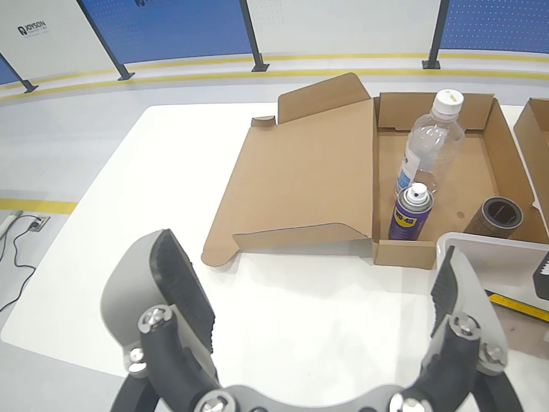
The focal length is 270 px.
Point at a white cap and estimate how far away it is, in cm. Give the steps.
Pixel: (449, 100)
Opposite edges: (434, 100), (462, 104)
Size in pixels = √((462 − 434)² + (104 − 100)²) = 28 px
Real size ≈ 3.0 cm
Depth = focal length × real size / size in pixels = 270 × 3.0 / 28 = 28.9 cm
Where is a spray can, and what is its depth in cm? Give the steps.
Pixel: (415, 202)
Opposite edges: (394, 208), (427, 217)
Size in pixels = √((427 − 394)² + (217 − 208)²) = 34 px
Real size ≈ 4.2 cm
Depth = focal length × real size / size in pixels = 270 × 4.2 / 34 = 33.4 cm
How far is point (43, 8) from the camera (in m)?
2.101
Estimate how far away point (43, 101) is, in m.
2.604
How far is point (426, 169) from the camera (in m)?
0.345
